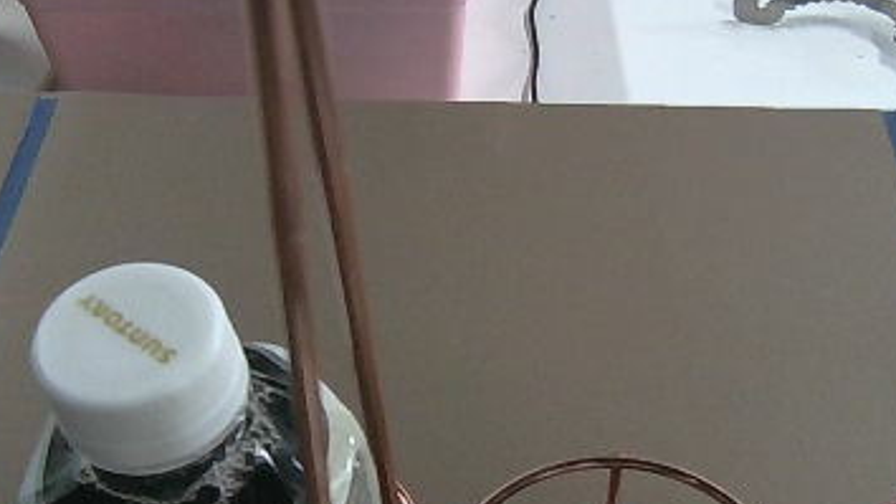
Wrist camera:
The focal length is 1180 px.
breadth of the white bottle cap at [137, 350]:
0.029 m.
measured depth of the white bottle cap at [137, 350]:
0.181 m.
